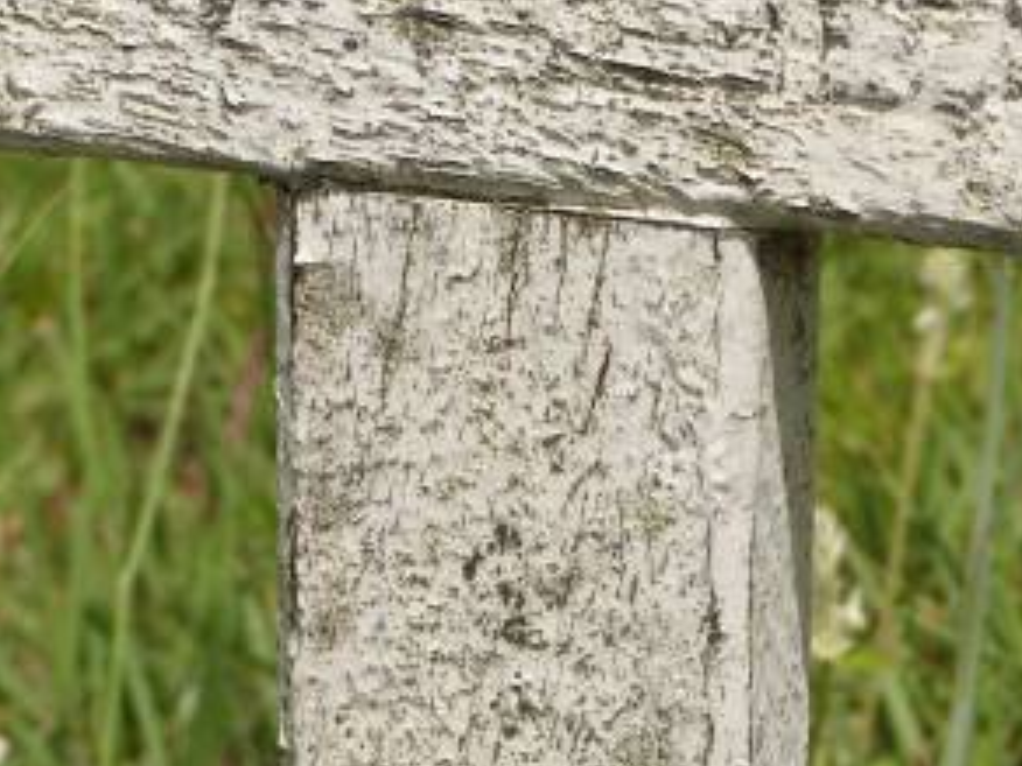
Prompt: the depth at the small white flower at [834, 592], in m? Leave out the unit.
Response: 0.72

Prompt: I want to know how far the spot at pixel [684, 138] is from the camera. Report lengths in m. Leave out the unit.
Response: 0.51

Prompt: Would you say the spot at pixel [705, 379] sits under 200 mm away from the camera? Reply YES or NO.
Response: NO

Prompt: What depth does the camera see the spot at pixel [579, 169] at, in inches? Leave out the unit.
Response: 20

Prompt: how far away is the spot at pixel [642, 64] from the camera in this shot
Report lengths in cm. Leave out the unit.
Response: 51

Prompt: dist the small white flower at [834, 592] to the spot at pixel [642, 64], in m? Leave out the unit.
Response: 0.22

